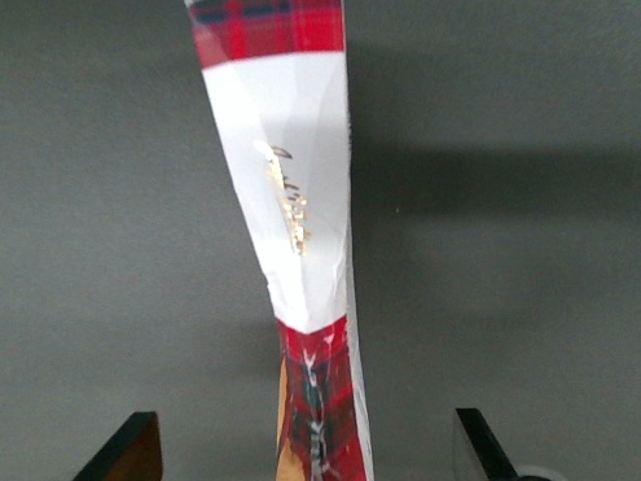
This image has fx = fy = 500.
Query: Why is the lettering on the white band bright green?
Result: It isn't green; it's shiny gold.
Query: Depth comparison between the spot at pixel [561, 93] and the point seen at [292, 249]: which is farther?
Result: spot at pixel [561, 93]
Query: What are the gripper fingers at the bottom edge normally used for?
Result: Grasping and holding objects.
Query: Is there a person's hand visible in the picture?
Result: No, none is visible.
